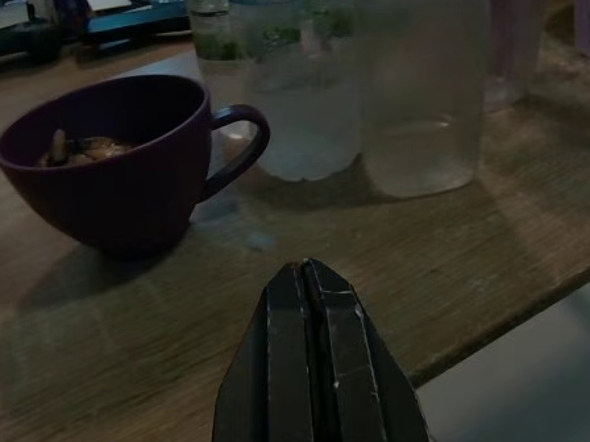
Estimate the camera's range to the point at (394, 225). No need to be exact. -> 23 cm
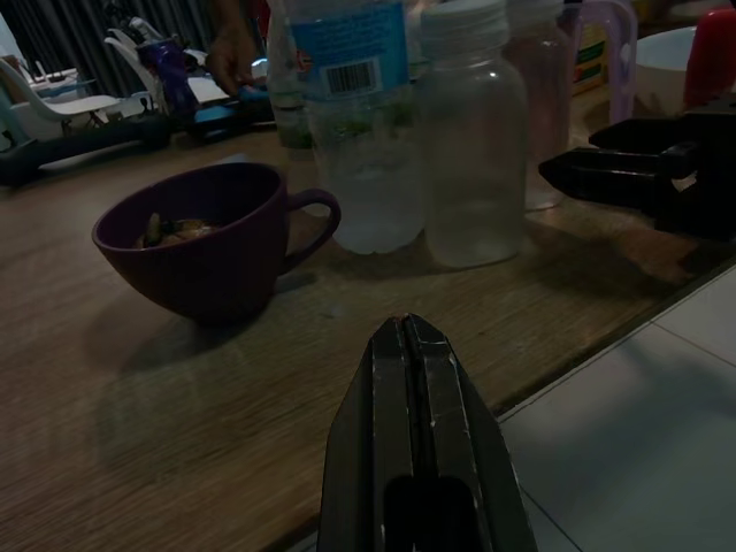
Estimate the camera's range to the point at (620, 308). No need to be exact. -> 15 cm
